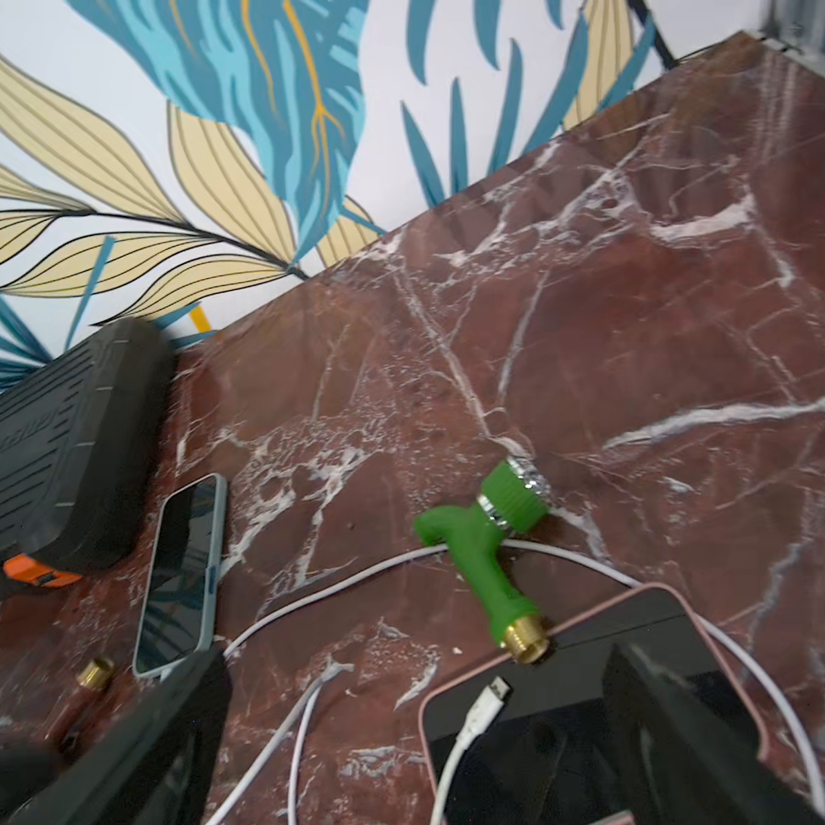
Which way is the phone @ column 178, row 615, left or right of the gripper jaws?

Left

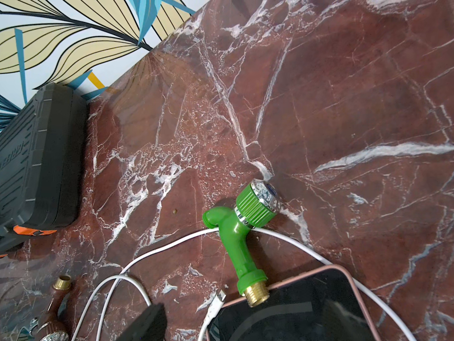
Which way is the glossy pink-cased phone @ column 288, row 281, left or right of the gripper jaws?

Right

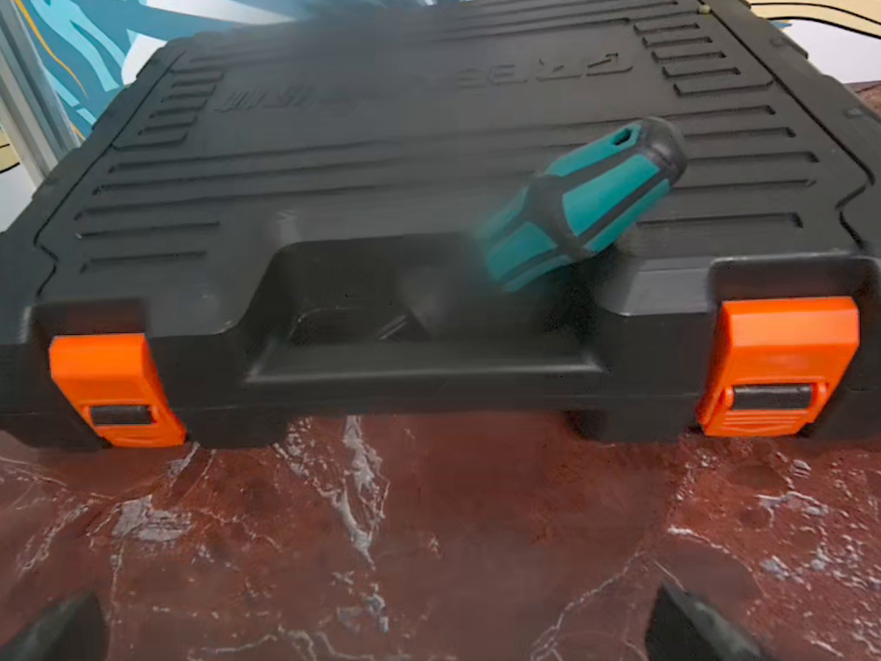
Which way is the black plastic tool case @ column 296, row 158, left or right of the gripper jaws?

Left

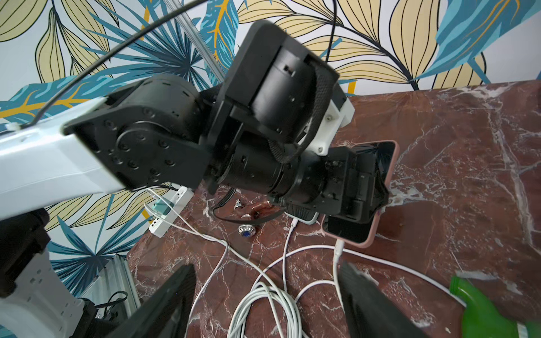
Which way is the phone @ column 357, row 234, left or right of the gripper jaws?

Right

